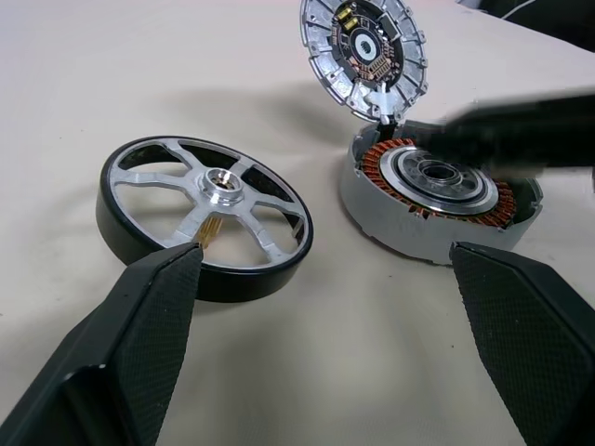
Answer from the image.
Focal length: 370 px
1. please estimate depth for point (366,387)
Point (366,387) sits about 12 centimeters away.
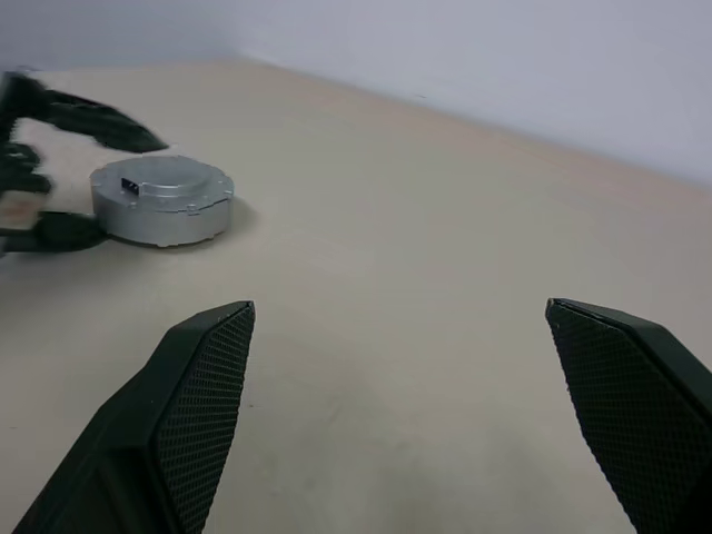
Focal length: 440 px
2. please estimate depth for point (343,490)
Point (343,490) sits about 16 centimeters away.
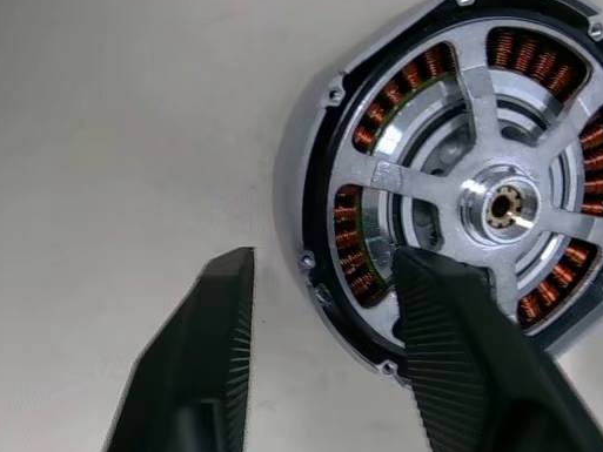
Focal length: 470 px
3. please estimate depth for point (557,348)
Point (557,348) sits about 12 centimeters away.
